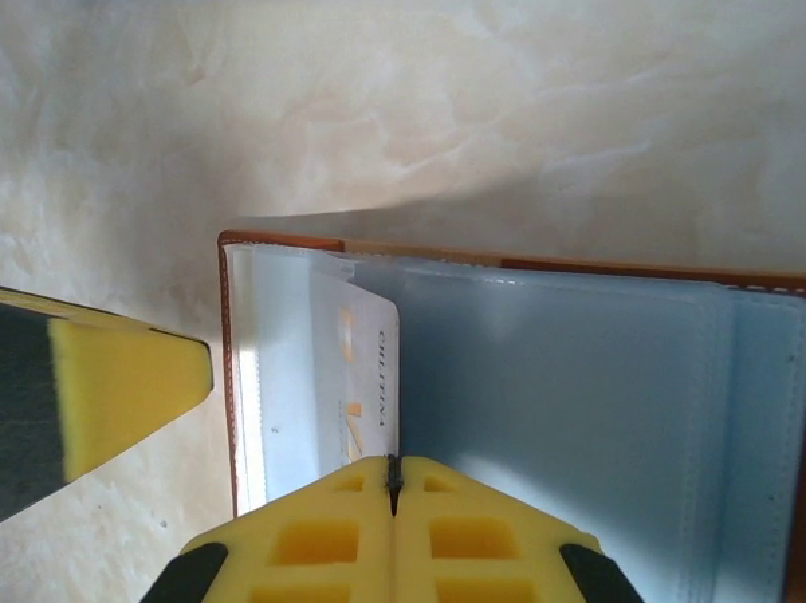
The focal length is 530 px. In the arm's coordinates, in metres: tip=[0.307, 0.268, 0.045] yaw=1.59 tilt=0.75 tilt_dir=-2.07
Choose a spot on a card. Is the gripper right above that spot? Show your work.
Card: pixel (360, 375)
Going straight down, the gripper lands at: (483, 433)
Offset right in the image ~ -0.028 m
Offset up in the image ~ 0.011 m
Image right, in the arm's axes = (cos(yaw), sin(yaw)) = (cos(1.59), sin(1.59)) = (-0.019, 1.000)
Image up, in the arm's axes = (-sin(yaw), cos(yaw)) = (-1.000, -0.019)
Move = offset right * image right + offset up * image up = -0.028 * (-0.019, 1.000) + 0.011 * (-1.000, -0.019) = (-0.010, -0.028) m
New position = tip + move = (0.307, 0.268) + (-0.010, -0.028) = (0.297, 0.240) m
Length of the move = sqrt((-0.010)**2 + (-0.028)**2) = 0.030 m
Lined up (within 0.02 m)? 0.030 >= 0.02, so no
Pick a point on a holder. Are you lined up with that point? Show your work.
Holder: pixel (567, 402)
Going straight down, the gripper lands at: (483, 433)
Offset right in the image ~ 0.019 m
Offset up in the image ~ 0.011 m
Image right, in the arm's axes = (cos(yaw), sin(yaw)) = (cos(1.59), sin(1.59)) = (-0.019, 1.000)
Image up, in the arm's axes = (-sin(yaw), cos(yaw)) = (-1.000, -0.019)
Move = offset right * image right + offset up * image up = 0.019 * (-0.019, 1.000) + 0.011 * (-1.000, -0.019) = (-0.011, 0.019) m
New position = tip + move = (0.307, 0.268) + (-0.011, 0.019) = (0.296, 0.287) m
Length of the move = sqrt((-0.011)**2 + 0.019**2) = 0.022 m
Lined up (within 0.02 m)? 0.022 >= 0.02, so no
